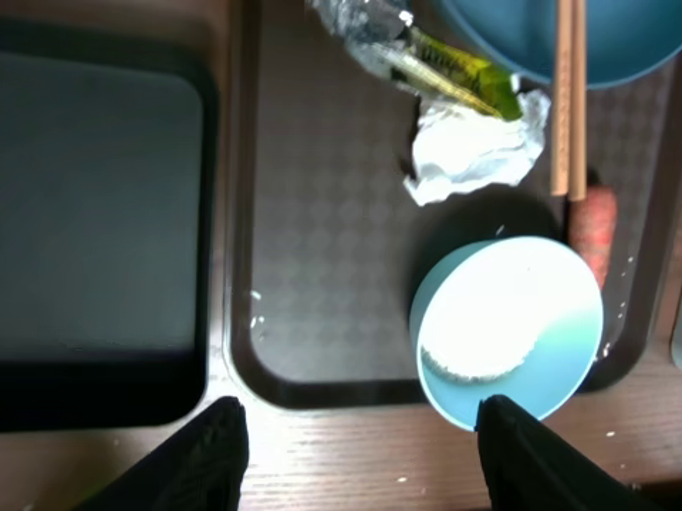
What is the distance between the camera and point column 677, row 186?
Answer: Somewhere near 30.6 centimeters.
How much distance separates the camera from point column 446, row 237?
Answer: Looks like 28.9 centimeters.
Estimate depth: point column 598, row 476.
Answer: Roughly 6.0 centimeters.
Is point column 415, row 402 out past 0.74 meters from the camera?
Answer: nope
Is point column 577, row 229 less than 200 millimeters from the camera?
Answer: nope
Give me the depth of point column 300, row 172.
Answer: Around 26.2 centimeters.
